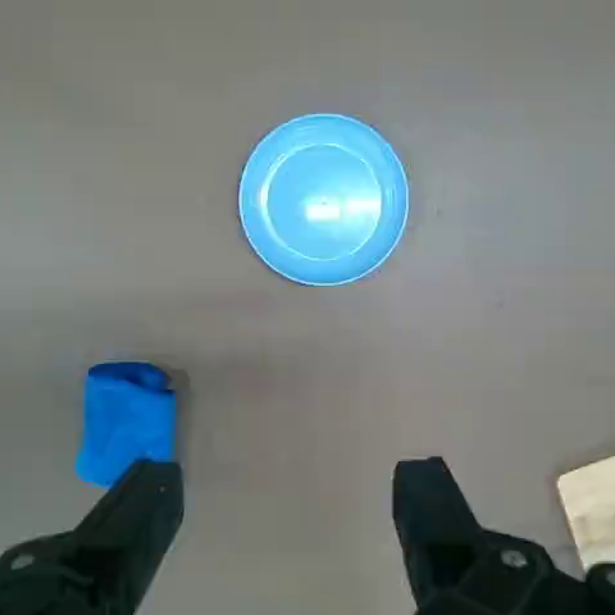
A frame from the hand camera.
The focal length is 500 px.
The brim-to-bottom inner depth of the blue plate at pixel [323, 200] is 1.5 cm.
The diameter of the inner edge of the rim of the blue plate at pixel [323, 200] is 18.4 cm.
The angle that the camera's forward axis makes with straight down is 7 deg.
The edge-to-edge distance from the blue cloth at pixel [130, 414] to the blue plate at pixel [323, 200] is 18.2 cm.
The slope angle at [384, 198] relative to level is 20 deg.
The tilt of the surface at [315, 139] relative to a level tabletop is 18 deg.
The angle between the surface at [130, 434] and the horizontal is 9 deg.
